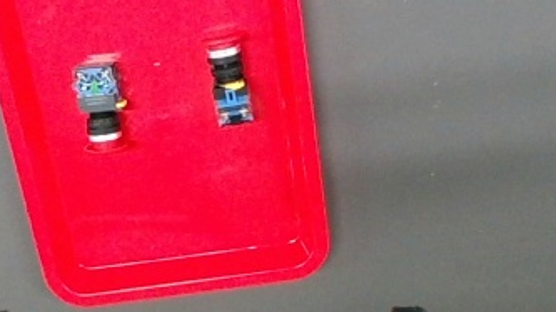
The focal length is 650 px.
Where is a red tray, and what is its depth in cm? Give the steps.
Location: (197, 207)
Opposite edges: (8, 131), (308, 88)
Span in pixels = √((308 − 8)² + (131 − 88)²) = 303 px
Real span ≈ 26.5 cm
Distance = focal length × real span ÷ span in pixels = 650 × 26.5 ÷ 303 = 56.8 cm
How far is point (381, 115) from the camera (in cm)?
58.5
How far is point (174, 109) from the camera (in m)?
0.583
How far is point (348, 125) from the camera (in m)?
0.587
